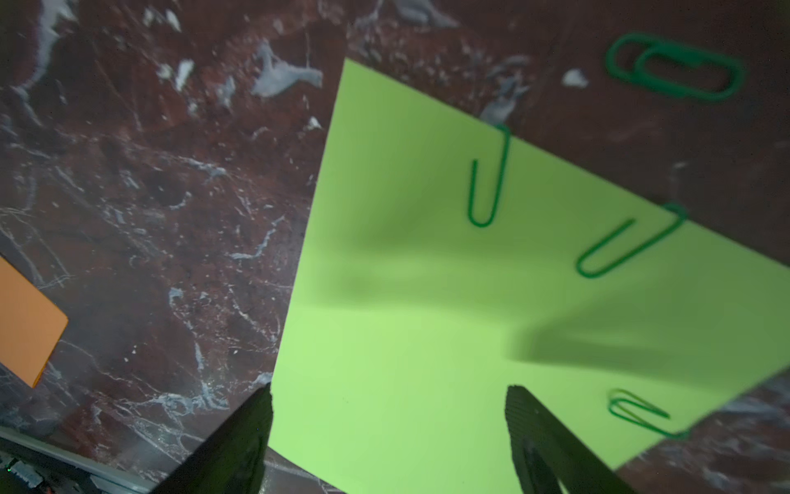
to point at the green paperclip at pixel x=665, y=48 how must the gripper move in left right and up down
Give it in cm. Just the number. Positive means right and down. (+6.4, -9.7)
hmm, the green sheet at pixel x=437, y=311... left of my hand or right? right
how far do I still have to push forward to be even with the green paperclip at pixel x=665, y=48
Give it in cm. Just the number. 1.4
So how far away from us is the green sheet in this picture (cm)? Just the number. 10.8
